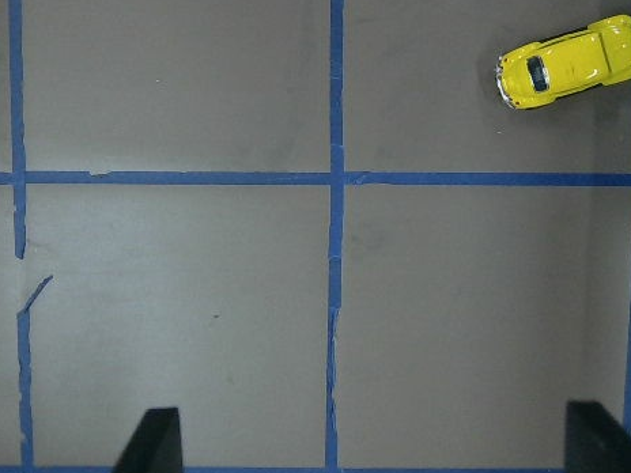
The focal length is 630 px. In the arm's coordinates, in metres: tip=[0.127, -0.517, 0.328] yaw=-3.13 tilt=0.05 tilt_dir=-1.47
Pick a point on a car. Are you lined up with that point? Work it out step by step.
Car: pixel (599, 53)
Spot straight below the gripper: (341, 246)
Gap right in the image ≈ 0.184 m
Gap up in the image ≈ 0.141 m
Image right, in the arm's axes = (cos(yaw), sin(yaw)) = (cos(-3.13), sin(-3.13)) = (-1.000, -0.012)
Image up, in the arm's axes = (-sin(yaw), cos(yaw)) = (0.012, -1.000)
Move = gap right × image right + gap up × image up = 0.184 × (-1.000, -0.012) + 0.141 × (0.012, -1.000) = (-0.182, -0.143) m
New position = tip + move = (0.127, -0.517) + (-0.182, -0.143) = (-0.055, -0.660) m
Distance to move = √((-0.182)² + (-0.143)²) = 0.231 m
Lined up (within 0.02 m)? 0.231 ≥ 0.02, so no
